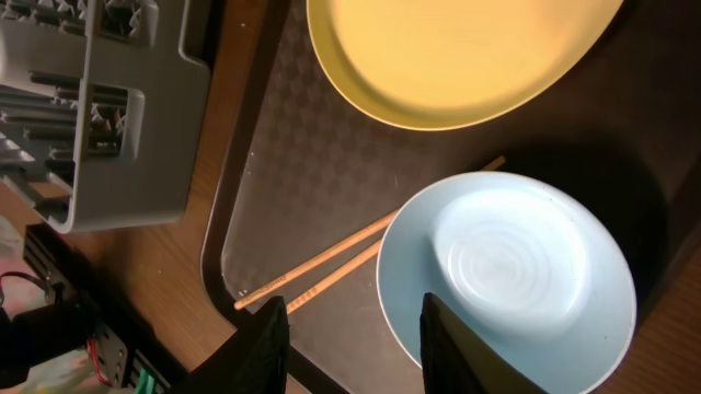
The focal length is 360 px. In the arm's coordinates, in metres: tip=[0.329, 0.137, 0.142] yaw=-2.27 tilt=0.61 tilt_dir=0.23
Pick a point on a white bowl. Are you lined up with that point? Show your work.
White bowl: at (495, 244)
Spot straight below the gripper: (461, 236)
Offset right in the image ≈ 0.021 m
Offset up in the image ≈ -0.003 m
Image right, in the arm's axes = (cos(yaw), sin(yaw)) = (cos(-2.27), sin(-2.27)) = (-0.644, -0.765)
Image up, in the arm's axes = (-sin(yaw), cos(yaw)) = (0.765, -0.644)
Move = offset right × image right + offset up × image up = 0.021 × (-0.644, -0.765) + (-0.003) × (0.765, -0.644) = (-0.016, -0.014) m
Goal = tip + move = (0.329, 0.137) + (-0.016, -0.014) = (0.313, 0.123) m
Distance to move = √((-0.016)² + (-0.014)²) = 0.021 m
Lined up (within 0.02 m)? 0.021 ≥ 0.02, so no
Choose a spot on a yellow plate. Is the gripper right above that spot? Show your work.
Yellow plate: at (436, 64)
Spot straight below the gripper: (461, 236)
Offset right in the image ≈ -0.019 m
Offset up in the image ≈ 0.108 m
Image right, in the arm's axes = (cos(yaw), sin(yaw)) = (cos(-2.27), sin(-2.27)) = (-0.644, -0.765)
Image up, in the arm's axes = (-sin(yaw), cos(yaw)) = (0.765, -0.644)
Move = offset right × image right + offset up × image up = -0.019 × (-0.644, -0.765) + 0.108 × (0.765, -0.644) = (0.095, -0.055) m
Goal = tip + move = (0.329, 0.137) + (0.095, -0.055) = (0.424, 0.082) m
Distance to move = √(0.095² + (-0.055)²) = 0.110 m
Lined up (within 0.02 m)? 0.110 ≥ 0.02, so no
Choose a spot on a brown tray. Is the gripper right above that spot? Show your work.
Brown tray: at (324, 169)
Spot straight below the gripper: (461, 236)
Offset right in the image ≈ -0.105 m
Offset up in the image ≈ 0.041 m
Image right, in the arm's axes = (cos(yaw), sin(yaw)) = (cos(-2.27), sin(-2.27)) = (-0.644, -0.765)
Image up, in the arm's axes = (-sin(yaw), cos(yaw)) = (0.765, -0.644)
Move = offset right × image right + offset up × image up = -0.105 × (-0.644, -0.765) + 0.041 × (0.765, -0.644) = (0.099, 0.054) m
Goal = tip + move = (0.329, 0.137) + (0.099, 0.054) = (0.428, 0.191) m
Distance to move = √(0.099² + 0.054²) = 0.113 m
Lined up (within 0.02 m)? 0.113 ≥ 0.02, so no
